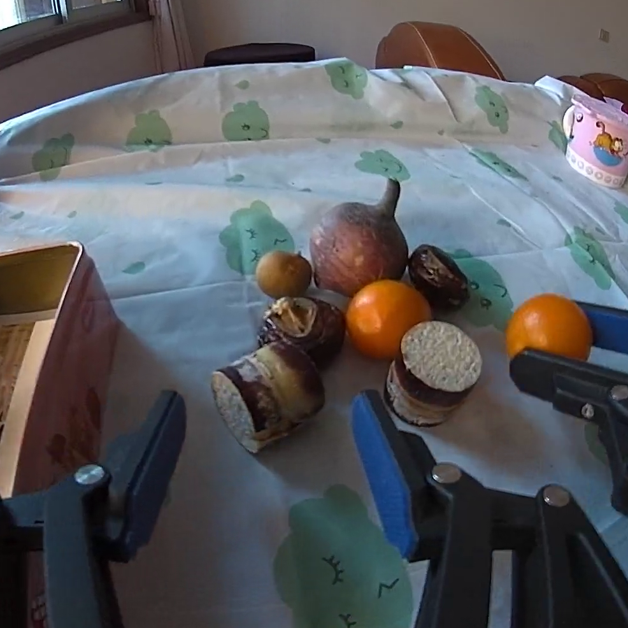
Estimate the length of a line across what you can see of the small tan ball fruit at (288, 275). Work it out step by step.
Actual size ≈ 2.7 cm
Opposite edges: (254, 275), (312, 275)
Apparent size = 312 − 254 = 58 px
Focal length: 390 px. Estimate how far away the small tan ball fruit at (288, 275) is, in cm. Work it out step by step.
Depth = focal length × actual size / apparent size = 390 × 2.7 / 58 = 18.2 cm
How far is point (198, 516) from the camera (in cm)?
11.9
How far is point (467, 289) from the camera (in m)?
0.164
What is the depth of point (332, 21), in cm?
187.3
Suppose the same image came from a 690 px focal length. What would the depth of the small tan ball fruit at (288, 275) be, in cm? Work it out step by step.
Depth = focal length × actual size / apparent size = 690 × 2.7 / 58 = 32.1 cm
